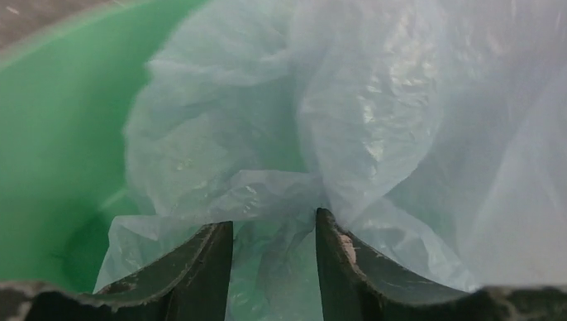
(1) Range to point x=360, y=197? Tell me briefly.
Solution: From the viewpoint of this photo, point x=360, y=197 is 0.157 metres away.
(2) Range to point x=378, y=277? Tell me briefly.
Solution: From the viewpoint of this photo, point x=378, y=277 is 0.079 metres away.
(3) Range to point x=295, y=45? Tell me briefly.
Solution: From the viewpoint of this photo, point x=295, y=45 is 0.178 metres away.
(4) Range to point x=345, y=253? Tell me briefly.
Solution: From the viewpoint of this photo, point x=345, y=253 is 0.095 metres away.
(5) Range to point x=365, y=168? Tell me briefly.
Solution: From the viewpoint of this photo, point x=365, y=168 is 0.163 metres away.
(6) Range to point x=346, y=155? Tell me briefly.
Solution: From the viewpoint of this photo, point x=346, y=155 is 0.165 metres away.
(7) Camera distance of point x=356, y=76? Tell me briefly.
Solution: Measured from the camera, point x=356, y=76 is 0.175 metres away.
